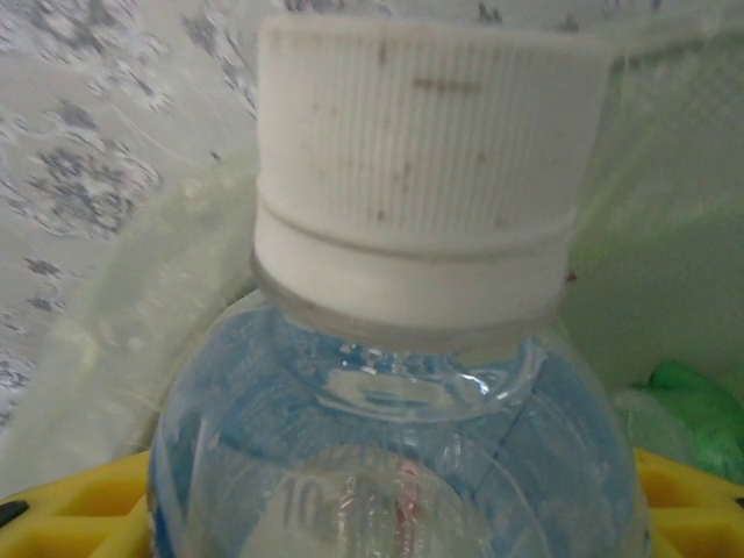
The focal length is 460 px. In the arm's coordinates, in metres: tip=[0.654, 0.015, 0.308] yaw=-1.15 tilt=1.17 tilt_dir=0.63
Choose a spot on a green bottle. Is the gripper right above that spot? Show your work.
Green bottle: at (692, 401)
Going straight down, the gripper lands at: (378, 451)
Error right in the image ≈ 0.083 m
Error up in the image ≈ 0.051 m
Image right, in the arm's axes = (cos(yaw), sin(yaw)) = (cos(-1.15), sin(-1.15)) = (0.408, -0.913)
Image up, in the arm's axes = (-sin(yaw), cos(yaw)) = (0.913, 0.408)
Move = error right × image right + error up × image up = 0.083 × (0.408, -0.913) + 0.051 × (0.913, 0.408) = (0.080, -0.055) m
Target = tip + move = (0.654, 0.015) + (0.080, -0.055) = (0.734, -0.040) m
Length of the move = √(0.080² + (-0.055)²) = 0.097 m
Lined up (within 0.02 m)? 0.097 ≥ 0.02, so no
